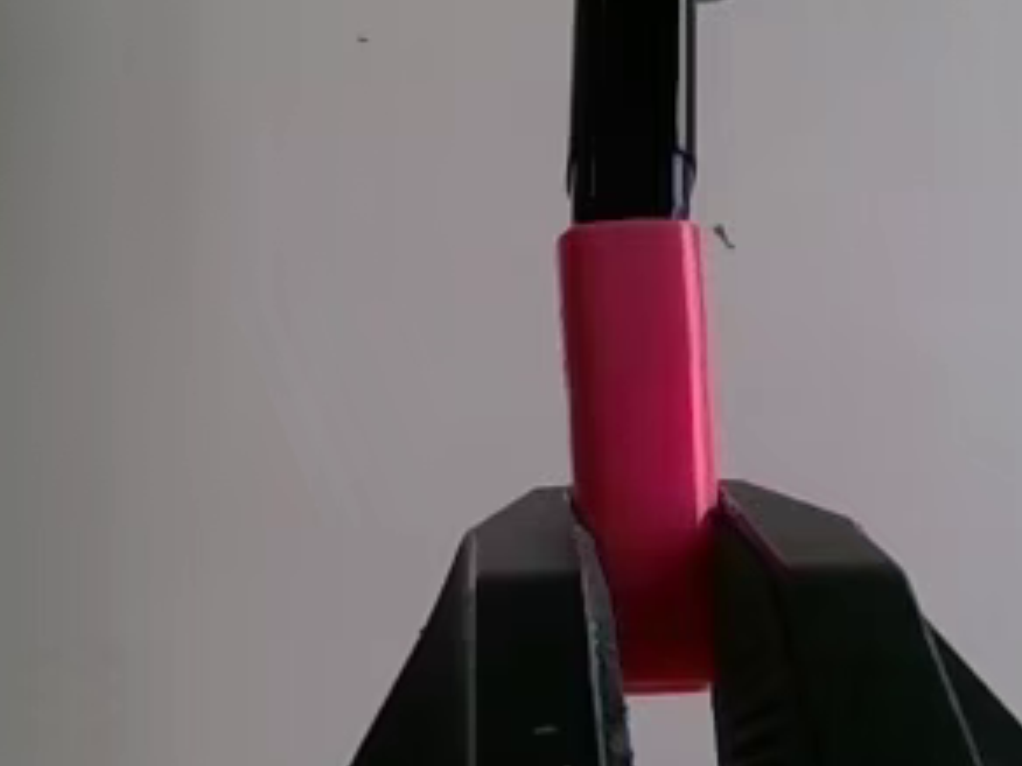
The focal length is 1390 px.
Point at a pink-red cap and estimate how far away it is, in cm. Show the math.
Location: (638, 431)
Endpoints: (629, 223), (660, 691)
Apparent span = sqrt((660 - 629)^2 + (691 - 223)^2) = 469 px
True span: about 3.3 cm
Depth = focal length * true span / apparent span = 1390 * 3.3 / 469 = 9.8 cm
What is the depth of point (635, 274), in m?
0.097
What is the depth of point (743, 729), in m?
0.083
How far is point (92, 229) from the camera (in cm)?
16.7
